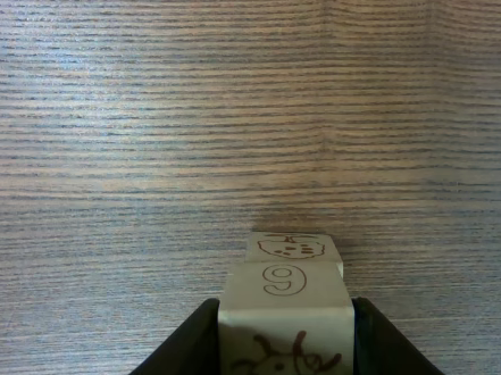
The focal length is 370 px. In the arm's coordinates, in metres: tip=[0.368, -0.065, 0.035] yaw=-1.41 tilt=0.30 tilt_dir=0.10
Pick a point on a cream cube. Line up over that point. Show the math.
Cream cube: pixel (286, 322)
Going straight down, the gripper lands at: (285, 318)
Gap right in the image ≈ 0.000 m
Gap up in the image ≈ 0.007 m
Image right, in the arm's axes = (cos(yaw), sin(yaw)) = (cos(-1.41), sin(-1.41)) = (0.160, -0.987)
Image up, in the arm's axes = (-sin(yaw), cos(yaw)) = (0.987, 0.160)
Move = gap right × image right + gap up × image up = 0.000 × (0.160, -0.987) + 0.007 × (0.987, 0.160) = (0.007, 0.001) m
New position = tip + move = (0.368, -0.065) + (0.007, 0.001) = (0.375, -0.064) m
Length of the move = √(0.007² + 0.001²) = 0.007 m
Already lined up (within 0.02 m)? 0.007 < 0.02, so yes
